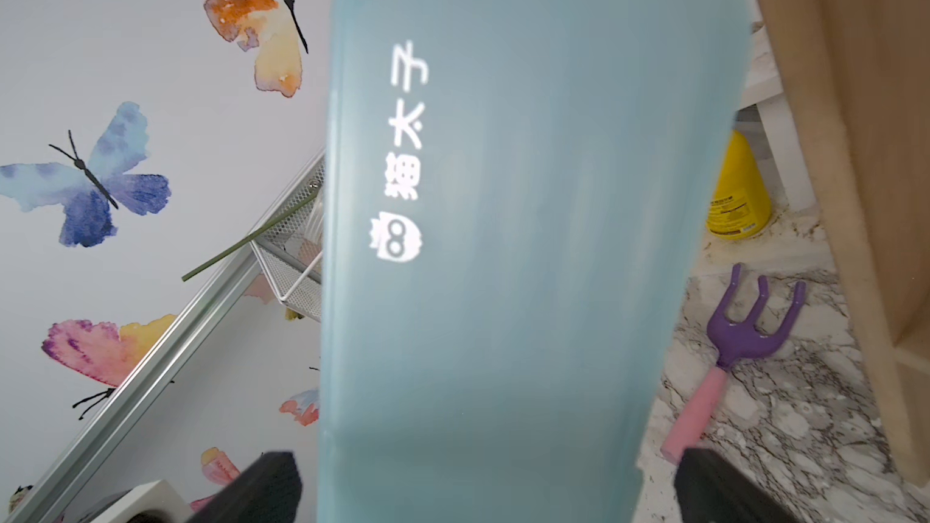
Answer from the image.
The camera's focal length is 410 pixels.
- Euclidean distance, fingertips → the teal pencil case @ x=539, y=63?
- 8.4 centimeters.
